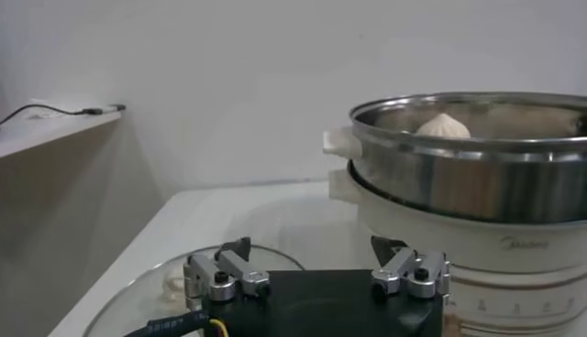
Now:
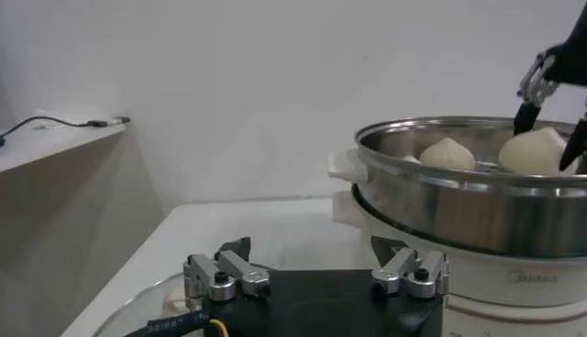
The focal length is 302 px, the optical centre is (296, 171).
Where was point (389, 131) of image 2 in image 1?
[384, 109]
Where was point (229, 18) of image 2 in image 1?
[221, 0]
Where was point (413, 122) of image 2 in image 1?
[408, 99]
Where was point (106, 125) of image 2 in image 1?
[102, 112]
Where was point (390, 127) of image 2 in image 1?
[385, 105]
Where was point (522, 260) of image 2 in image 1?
[515, 226]
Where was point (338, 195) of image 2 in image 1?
[335, 174]
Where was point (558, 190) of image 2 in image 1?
[551, 154]
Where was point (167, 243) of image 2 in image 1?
[166, 228]
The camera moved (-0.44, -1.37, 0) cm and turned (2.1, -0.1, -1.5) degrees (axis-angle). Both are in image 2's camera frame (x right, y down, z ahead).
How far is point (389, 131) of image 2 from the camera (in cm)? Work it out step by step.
In image 1: (384, 109)
Lens distortion: small
With the camera's turn undone = (384, 109) rotated by (-2.1, 0.1, 1.5) degrees = (385, 123)
Shift in y = 123 − 131 = -8 px, too small to triangulate
Depth ≈ 46.2 cm
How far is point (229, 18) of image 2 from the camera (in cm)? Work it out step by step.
In image 1: (221, 0)
Lens distortion: small
With the camera's turn undone = (221, 0) rotated by (-2.1, 0.1, 1.5) degrees = (227, 13)
Shift in y = 13 − 18 = -5 px, too small to triangulate
Depth ≈ 61.6 cm
